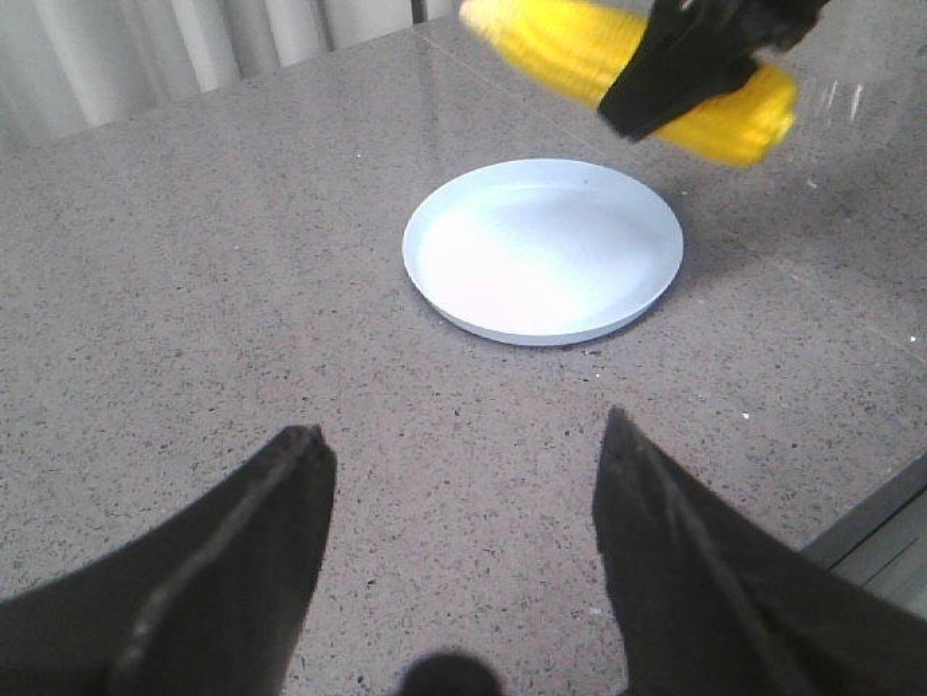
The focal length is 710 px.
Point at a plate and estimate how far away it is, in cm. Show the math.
Position in the image: (536, 253)
Edge pixels: (403, 252), (681, 252)
Span in the image = 681 - 403 = 278 px
True span ≈ 17.9 cm
Depth = focal length × true span / span in the image = 710 × 17.9 / 278 = 45.7 cm
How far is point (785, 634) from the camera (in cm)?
6.7
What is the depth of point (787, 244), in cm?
47.5
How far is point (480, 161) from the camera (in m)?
0.57
